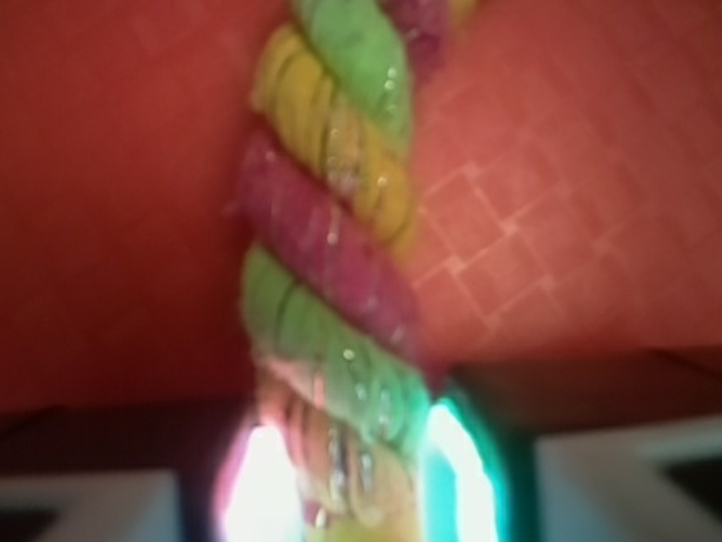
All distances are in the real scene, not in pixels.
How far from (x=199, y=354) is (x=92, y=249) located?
0.018 metres

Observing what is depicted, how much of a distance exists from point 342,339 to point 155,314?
26 mm

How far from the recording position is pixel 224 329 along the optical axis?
0.065m

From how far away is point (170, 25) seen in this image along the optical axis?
2.55 inches

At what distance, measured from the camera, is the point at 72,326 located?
0.209 feet

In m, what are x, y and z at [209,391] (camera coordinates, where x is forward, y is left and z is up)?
(0.064, 0.018, -0.014)

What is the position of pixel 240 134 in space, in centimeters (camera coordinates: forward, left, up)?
(6.5, 1.4, 1.6)

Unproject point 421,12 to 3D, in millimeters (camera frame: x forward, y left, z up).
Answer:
(53, -6, 26)

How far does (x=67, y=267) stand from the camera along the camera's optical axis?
64 mm

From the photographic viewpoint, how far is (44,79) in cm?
6.4

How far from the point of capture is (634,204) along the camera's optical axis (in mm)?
68

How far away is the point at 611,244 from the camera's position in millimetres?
68

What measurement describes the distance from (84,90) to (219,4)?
19mm

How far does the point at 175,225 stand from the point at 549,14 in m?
0.054

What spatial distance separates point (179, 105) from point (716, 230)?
0.227 ft

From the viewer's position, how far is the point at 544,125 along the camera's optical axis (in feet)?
0.221

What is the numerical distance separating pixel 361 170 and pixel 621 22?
4.4 cm

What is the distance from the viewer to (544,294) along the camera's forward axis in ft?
0.220
